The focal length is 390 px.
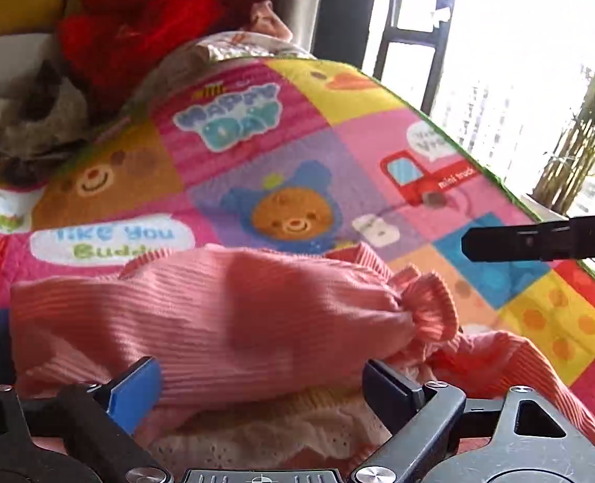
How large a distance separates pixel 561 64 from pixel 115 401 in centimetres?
261.2

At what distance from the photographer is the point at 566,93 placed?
1780 mm

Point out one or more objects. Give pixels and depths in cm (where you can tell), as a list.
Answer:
- ruffled cuff (429,309)
- colourful play quilt (301,161): 45.0 cm

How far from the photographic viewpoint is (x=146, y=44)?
2.468 ft

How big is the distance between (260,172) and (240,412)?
0.34 metres

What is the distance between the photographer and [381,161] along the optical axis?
1.471 ft

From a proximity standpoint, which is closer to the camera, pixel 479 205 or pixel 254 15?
pixel 479 205

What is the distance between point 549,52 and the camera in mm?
1822

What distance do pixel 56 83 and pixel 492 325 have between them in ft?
3.00

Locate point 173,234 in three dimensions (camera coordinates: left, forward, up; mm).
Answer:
(111, 339, 7)

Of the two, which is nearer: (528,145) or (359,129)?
(359,129)

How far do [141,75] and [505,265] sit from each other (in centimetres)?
79.4

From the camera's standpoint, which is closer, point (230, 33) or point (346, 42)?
point (230, 33)

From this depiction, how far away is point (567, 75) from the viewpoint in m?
1.75

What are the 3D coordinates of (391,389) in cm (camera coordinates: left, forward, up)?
(-2.9, 10.9, -4.4)

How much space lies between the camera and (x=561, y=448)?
0.191ft

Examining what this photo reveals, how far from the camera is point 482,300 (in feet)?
1.07

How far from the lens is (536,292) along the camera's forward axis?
12.80 inches
